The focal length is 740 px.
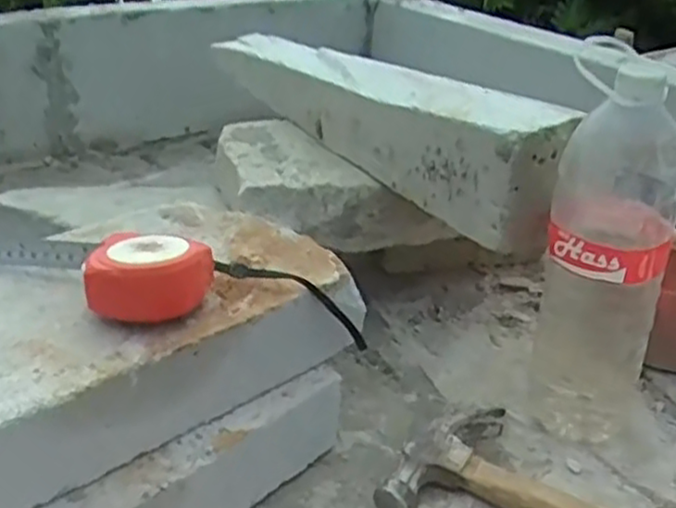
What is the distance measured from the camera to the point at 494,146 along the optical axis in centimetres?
56.9

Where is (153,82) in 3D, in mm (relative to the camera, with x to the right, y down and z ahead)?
(-303, -281, 1204)

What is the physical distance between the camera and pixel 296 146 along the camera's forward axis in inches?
31.78

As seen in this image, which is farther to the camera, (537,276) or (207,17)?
(207,17)

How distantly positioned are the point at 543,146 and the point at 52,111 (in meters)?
0.816

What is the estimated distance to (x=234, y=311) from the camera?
20.54 inches

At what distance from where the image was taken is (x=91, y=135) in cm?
116.1

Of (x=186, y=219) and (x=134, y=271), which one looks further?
(x=186, y=219)

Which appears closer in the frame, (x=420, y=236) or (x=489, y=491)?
(x=489, y=491)

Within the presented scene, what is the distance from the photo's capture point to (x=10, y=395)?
16.87 inches

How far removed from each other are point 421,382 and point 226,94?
0.685 m

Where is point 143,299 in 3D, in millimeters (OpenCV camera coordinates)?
(-127, 30, 481)

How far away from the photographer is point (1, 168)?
43.02 inches

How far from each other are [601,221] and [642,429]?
201 millimetres

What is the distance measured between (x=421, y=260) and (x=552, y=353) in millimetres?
285

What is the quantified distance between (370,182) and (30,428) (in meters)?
0.413

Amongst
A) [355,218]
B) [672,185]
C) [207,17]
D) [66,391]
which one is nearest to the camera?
[66,391]

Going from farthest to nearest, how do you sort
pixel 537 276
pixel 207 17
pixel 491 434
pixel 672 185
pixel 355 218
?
pixel 207 17 > pixel 537 276 > pixel 355 218 > pixel 491 434 > pixel 672 185

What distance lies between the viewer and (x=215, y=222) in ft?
2.126

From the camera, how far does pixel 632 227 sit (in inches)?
22.73

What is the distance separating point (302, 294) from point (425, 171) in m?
0.180

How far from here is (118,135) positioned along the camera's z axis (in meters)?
1.188

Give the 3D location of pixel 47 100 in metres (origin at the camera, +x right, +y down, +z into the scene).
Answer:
(-0.435, -0.230, 1.101)
